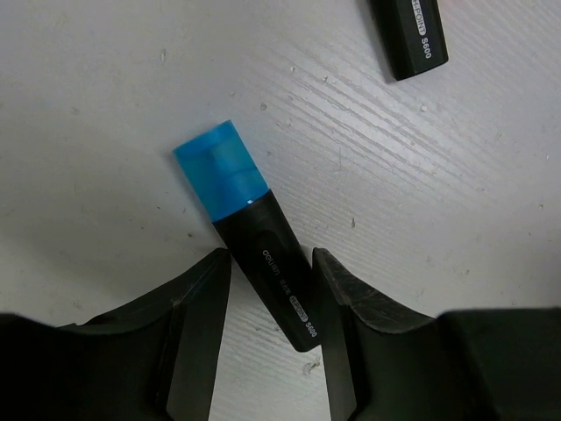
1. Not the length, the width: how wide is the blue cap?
Approximately 2.6 cm.
